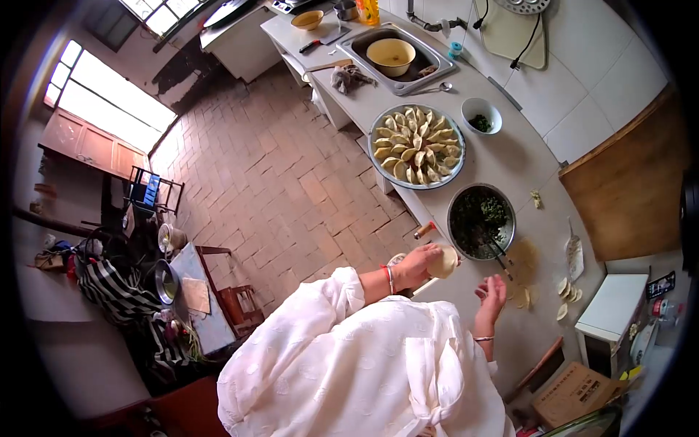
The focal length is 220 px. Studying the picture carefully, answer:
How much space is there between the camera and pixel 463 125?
2.113ft

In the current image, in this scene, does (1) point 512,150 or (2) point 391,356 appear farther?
(1) point 512,150

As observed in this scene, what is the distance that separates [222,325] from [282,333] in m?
1.15

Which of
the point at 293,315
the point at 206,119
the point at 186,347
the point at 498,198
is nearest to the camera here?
the point at 293,315

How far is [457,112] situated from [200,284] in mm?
1543

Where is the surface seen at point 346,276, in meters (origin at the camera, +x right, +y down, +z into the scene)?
(-0.019, 0.112, 0.430)

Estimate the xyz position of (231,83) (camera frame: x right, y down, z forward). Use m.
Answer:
(-1.363, -1.488, 1.824)

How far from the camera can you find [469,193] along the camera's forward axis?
1.909 ft

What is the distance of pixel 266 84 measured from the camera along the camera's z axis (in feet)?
5.99

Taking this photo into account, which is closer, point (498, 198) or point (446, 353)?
point (446, 353)

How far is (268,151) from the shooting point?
1608 millimetres

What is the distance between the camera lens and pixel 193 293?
1.07 m

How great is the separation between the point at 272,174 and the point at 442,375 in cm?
164.0

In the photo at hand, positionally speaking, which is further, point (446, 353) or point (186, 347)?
point (186, 347)

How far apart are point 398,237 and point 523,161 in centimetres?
87.7

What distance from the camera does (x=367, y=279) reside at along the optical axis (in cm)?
44.0

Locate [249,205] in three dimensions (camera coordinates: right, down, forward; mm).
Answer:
(-814, -110, 1577)

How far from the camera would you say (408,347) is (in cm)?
23.4

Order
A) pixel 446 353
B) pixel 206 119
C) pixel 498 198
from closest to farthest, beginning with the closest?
pixel 446 353 → pixel 498 198 → pixel 206 119

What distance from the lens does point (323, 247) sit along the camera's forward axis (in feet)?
4.64

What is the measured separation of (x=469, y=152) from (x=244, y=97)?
2.19 metres

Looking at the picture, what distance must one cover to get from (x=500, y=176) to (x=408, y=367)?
2.182ft

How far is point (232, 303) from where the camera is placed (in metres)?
1.20
